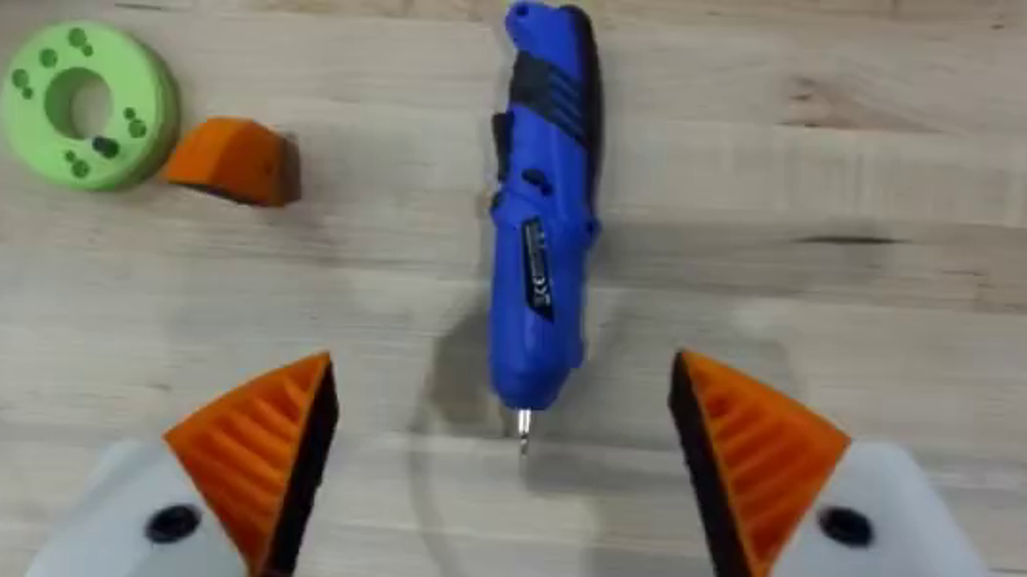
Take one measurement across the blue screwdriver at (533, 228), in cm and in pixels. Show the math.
Physical span ≈ 5.2 cm
Edge pixels: (494, 228), (598, 230)
Apparent span = sqrt((598 - 494)^2 + (230 - 228)^2) = 104 px
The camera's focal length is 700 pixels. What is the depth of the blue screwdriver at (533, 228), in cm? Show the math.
Distance = focal length * physical span / apparent span = 700 * 5.2 / 104 = 35.0 cm
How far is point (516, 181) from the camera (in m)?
0.345
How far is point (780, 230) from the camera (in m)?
0.374
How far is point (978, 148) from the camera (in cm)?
36.5
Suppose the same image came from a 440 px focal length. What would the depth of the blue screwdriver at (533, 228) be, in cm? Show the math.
Distance = focal length * physical span / apparent span = 440 * 5.2 / 104 = 22.0 cm
